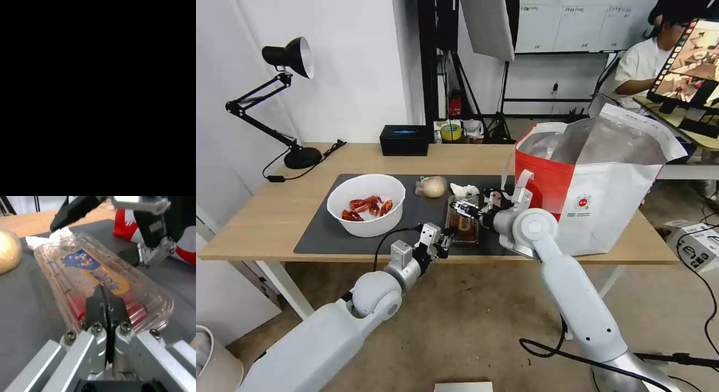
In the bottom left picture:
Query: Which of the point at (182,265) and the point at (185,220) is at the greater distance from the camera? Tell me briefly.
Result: Farther: the point at (182,265)
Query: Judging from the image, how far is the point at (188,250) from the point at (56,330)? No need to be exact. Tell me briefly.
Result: Straight line: 26 cm.
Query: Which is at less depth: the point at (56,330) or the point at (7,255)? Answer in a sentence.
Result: Pretty sure it's the point at (56,330).
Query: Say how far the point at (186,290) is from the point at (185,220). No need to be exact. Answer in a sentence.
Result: That's roughly 12 cm.
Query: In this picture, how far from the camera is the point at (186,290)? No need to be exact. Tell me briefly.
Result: Somewhere near 22 cm.
